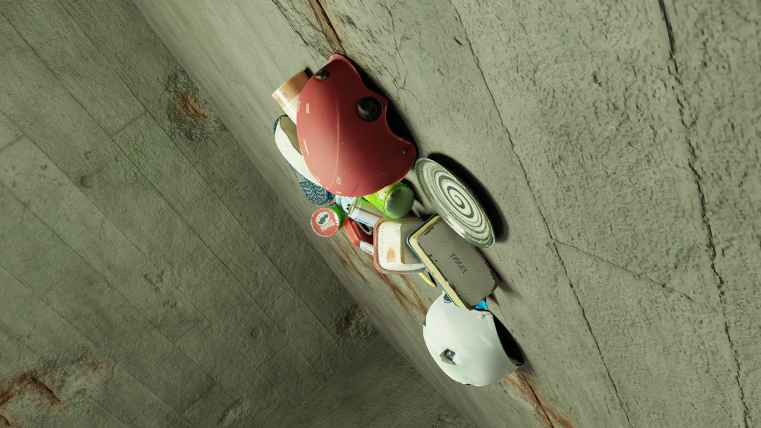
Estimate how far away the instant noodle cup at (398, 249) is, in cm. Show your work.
Edges: (400, 217), (400, 273)
True size ≈ 10.9 cm
Size in the image = 273 - 217 = 56 px
Focal length ≈ 550 px
Depth = focal length * true size / size in the image = 550 * 10.9 / 56 = 107.1 cm
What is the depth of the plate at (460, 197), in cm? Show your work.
Edges: (416, 161), (494, 243)
True size ≈ 17.9 cm
Size in the image = sqrt((494 - 416)^2 + (243 - 161)^2) = 113 px
Depth = focal length * true size / size in the image = 550 * 17.9 / 113 = 87.1 cm
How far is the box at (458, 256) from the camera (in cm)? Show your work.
Edges: (423, 224), (485, 299)
True size ≈ 17.4 cm
Size in the image = sqrt((485 - 423)^2 + (299 - 224)^2) = 97 px
Depth = focal length * true size / size in the image = 550 * 17.4 / 97 = 98.7 cm
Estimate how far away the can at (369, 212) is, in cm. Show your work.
Edges: (351, 199), (380, 219)
True size ≈ 7.2 cm
Size in the image = sqrt((380 - 351)^2 + (219 - 199)^2) = 35 px
Depth = focal length * true size / size in the image = 550 * 7.2 / 35 = 113.1 cm
